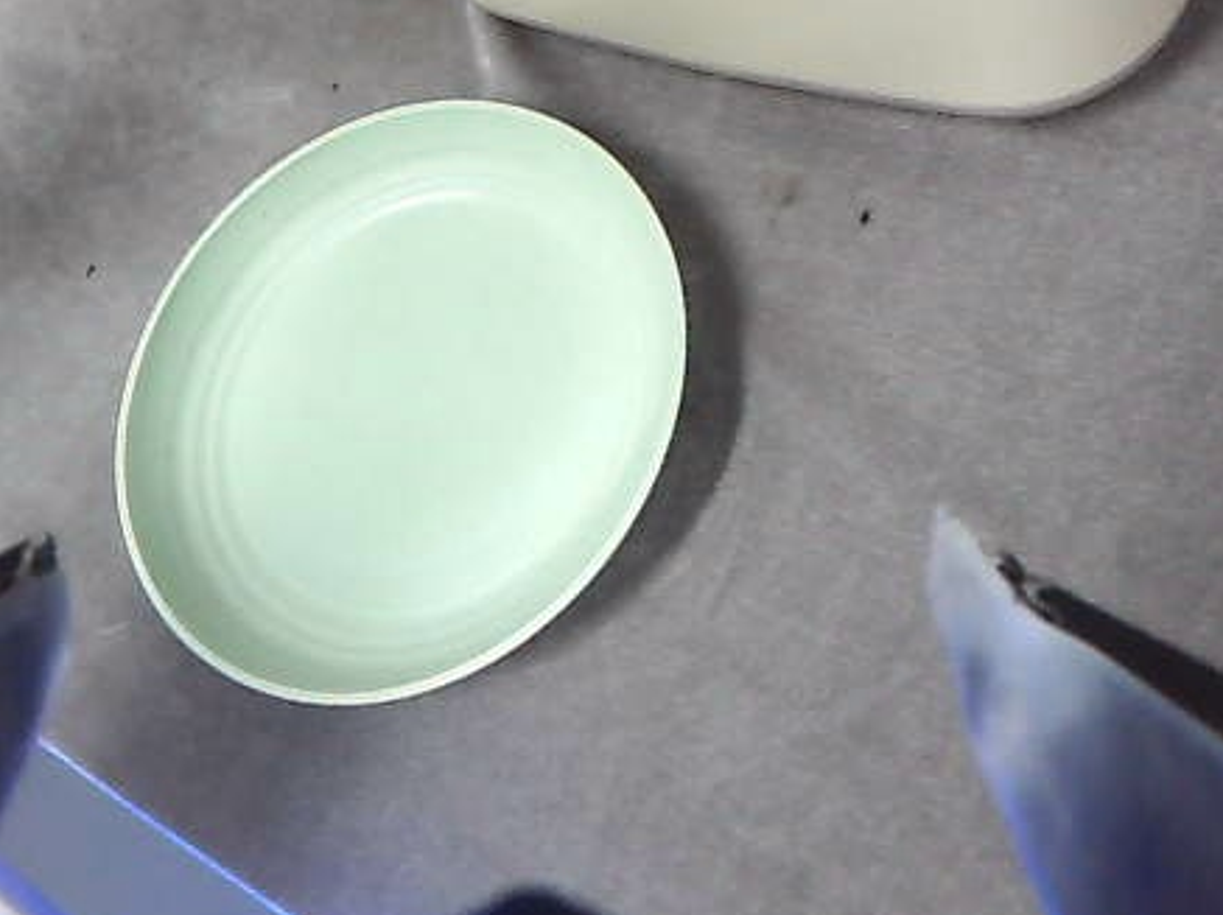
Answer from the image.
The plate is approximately 19.6 cm in width.
